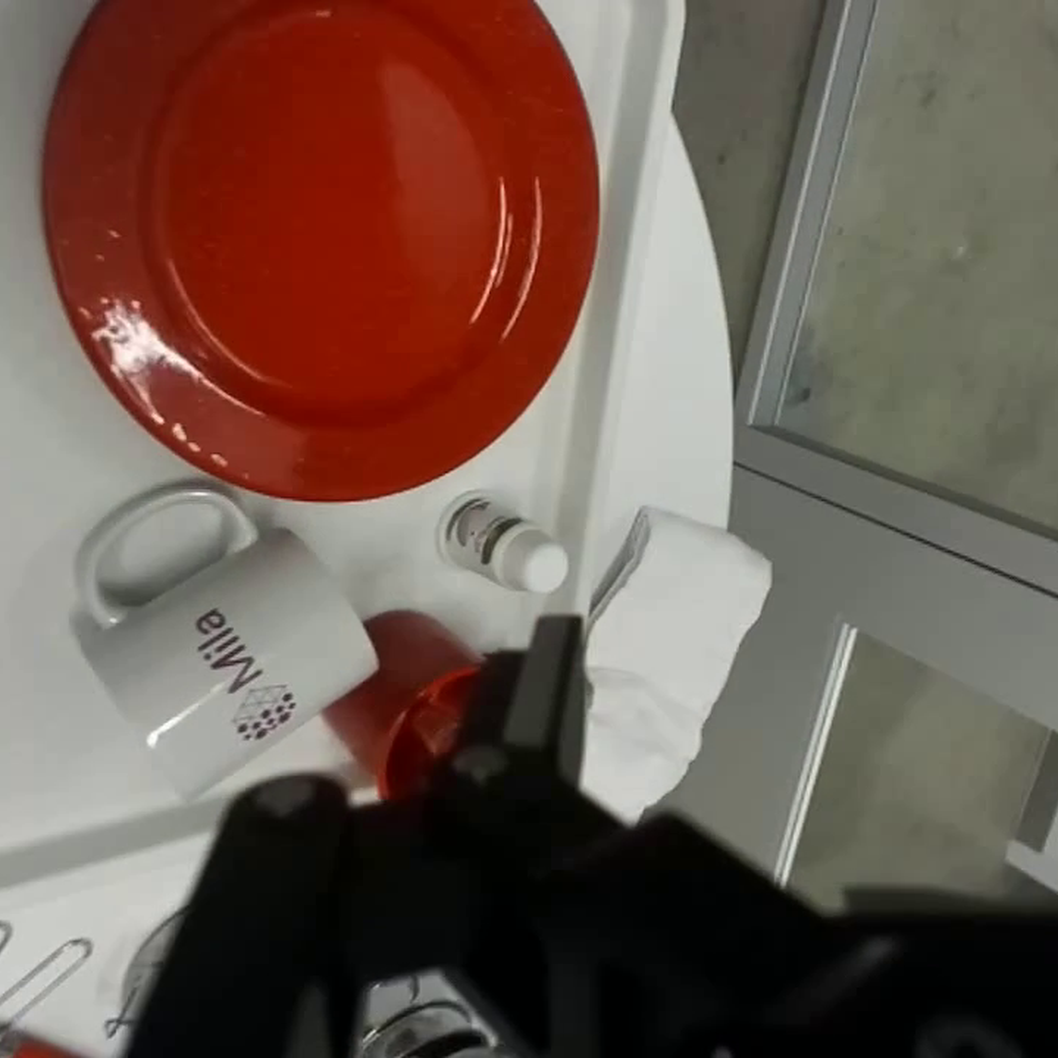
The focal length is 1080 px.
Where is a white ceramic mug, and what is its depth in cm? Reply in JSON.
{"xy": [228, 659], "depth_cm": 43.5}
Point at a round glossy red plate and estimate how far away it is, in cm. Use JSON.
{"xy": [319, 159], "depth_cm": 46.1}
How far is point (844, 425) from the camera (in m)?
2.118
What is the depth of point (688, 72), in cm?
161.5
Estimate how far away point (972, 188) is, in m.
2.134
